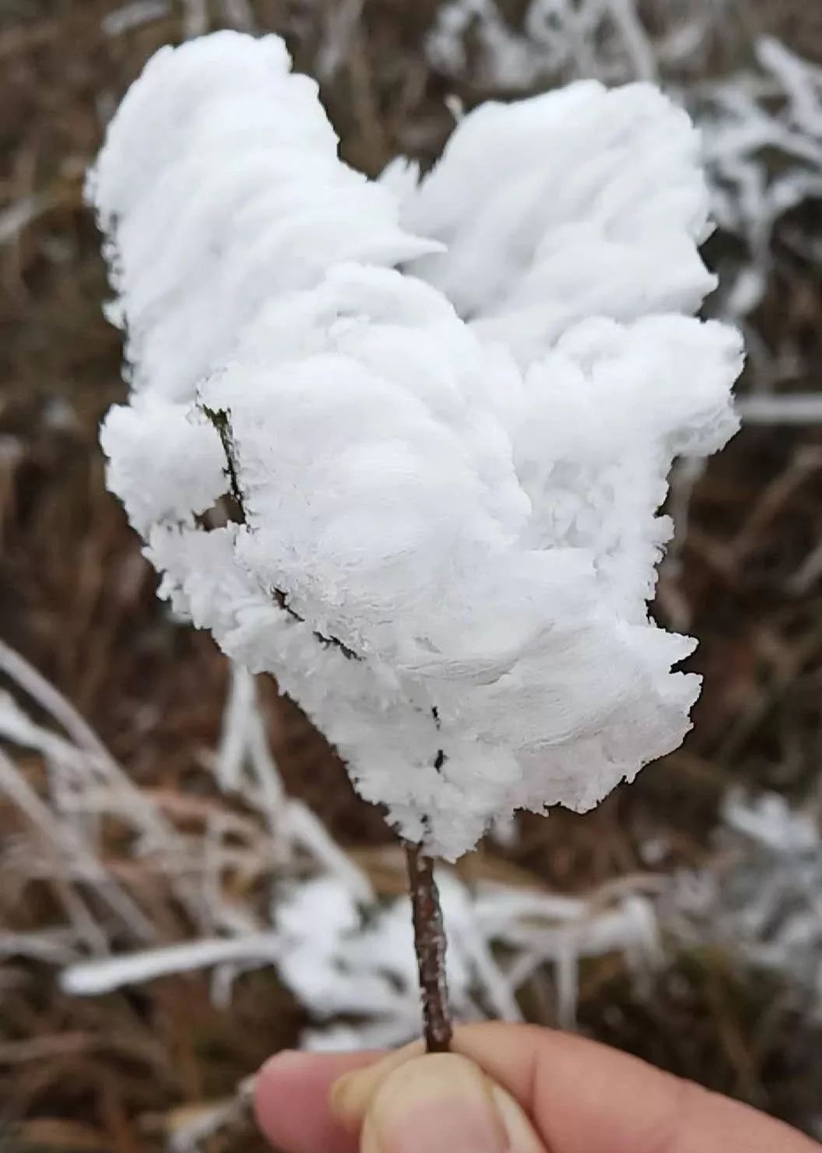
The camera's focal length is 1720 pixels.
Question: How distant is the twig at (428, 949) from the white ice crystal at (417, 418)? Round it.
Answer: ~8 cm

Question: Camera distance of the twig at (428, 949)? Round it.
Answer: ~23 cm

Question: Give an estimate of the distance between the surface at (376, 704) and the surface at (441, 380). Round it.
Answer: ~4 cm

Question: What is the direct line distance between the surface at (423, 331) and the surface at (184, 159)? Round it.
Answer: ~4 cm

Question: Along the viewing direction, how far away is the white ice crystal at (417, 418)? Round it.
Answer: ~18 cm

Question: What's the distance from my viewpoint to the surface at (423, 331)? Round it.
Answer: ~19 cm

